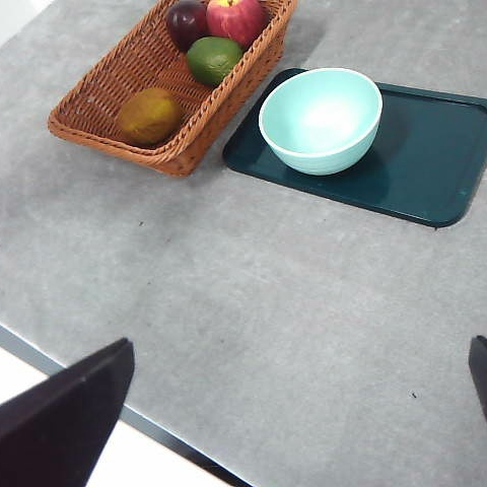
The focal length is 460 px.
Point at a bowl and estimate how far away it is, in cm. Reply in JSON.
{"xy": [320, 118], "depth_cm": 49.3}
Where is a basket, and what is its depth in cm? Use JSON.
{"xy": [101, 97], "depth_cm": 55.5}
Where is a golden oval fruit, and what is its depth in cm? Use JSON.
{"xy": [150, 114], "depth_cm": 50.1}
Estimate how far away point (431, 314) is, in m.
0.372
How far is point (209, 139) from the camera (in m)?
0.514
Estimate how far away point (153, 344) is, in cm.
40.4
